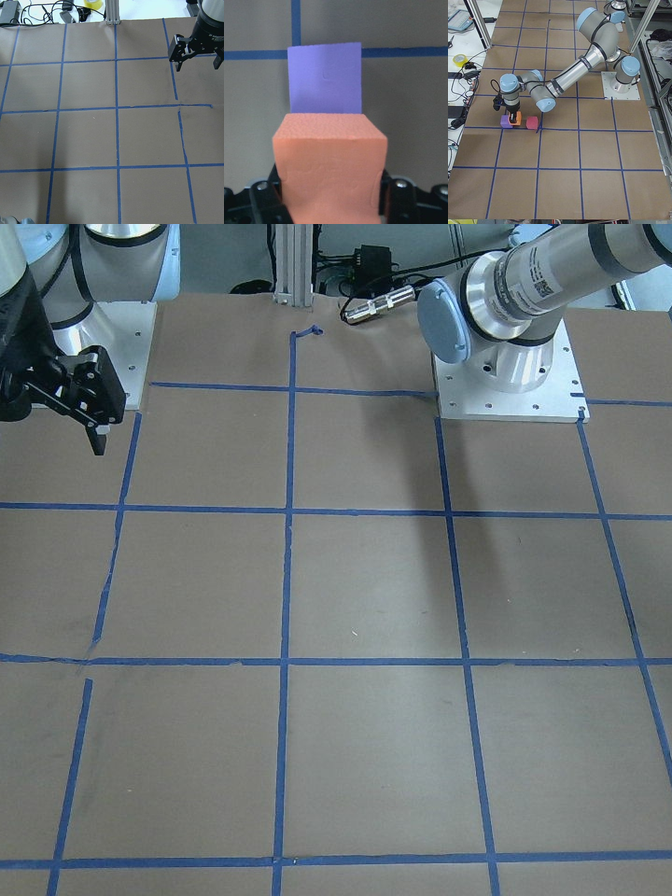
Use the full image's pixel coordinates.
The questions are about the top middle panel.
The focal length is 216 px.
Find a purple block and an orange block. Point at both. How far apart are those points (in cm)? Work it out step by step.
Purple block: pixel (325, 76), depth: about 16.9 cm
Orange block: pixel (330, 167), depth: about 11.8 cm
Offset across the image: about 5.8 cm
Depth offset = 16.9 - 11.8 = 5.1 cm
Straight-line distance = sqrt(offset across the image^2 + depth offset^2) = sqrt(5.8^2 + 5.1^2) = 7.7 cm
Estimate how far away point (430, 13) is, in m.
0.221
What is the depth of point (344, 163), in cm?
11.7
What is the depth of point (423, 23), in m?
0.224
